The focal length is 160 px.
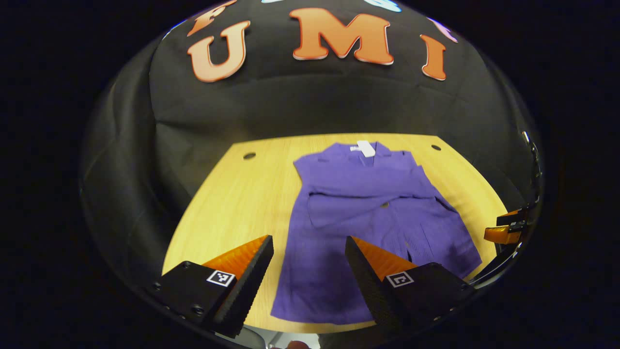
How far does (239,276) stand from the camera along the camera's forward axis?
7.3 cm

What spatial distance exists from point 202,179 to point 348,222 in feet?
2.987

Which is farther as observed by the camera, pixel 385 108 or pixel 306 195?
pixel 385 108

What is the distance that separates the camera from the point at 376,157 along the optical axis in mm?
546

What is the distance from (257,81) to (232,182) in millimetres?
459

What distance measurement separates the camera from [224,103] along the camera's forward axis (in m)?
0.541

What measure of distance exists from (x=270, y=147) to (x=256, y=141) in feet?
0.402

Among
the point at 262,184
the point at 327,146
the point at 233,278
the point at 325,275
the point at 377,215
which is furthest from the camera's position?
the point at 327,146

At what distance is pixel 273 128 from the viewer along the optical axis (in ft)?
2.201

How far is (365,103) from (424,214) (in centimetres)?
53.9

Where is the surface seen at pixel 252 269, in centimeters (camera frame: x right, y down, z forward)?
(-3.9, 7.2, 8.5)

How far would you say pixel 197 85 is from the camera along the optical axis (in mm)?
436

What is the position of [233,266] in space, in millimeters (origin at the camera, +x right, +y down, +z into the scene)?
(-53, 71, 83)

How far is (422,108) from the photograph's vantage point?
535 millimetres

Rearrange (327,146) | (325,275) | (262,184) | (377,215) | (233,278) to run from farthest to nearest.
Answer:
(327,146)
(262,184)
(377,215)
(325,275)
(233,278)

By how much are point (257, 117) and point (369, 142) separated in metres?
0.512

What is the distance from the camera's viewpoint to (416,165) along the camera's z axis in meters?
0.468

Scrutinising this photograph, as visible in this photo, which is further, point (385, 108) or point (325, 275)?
point (385, 108)

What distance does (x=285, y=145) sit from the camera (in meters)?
0.660

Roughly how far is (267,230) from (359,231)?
0.198 metres

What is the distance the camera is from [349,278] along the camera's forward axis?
202 millimetres

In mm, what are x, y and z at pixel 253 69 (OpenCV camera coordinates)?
(-221, -486, 435)

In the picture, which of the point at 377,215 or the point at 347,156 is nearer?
the point at 377,215
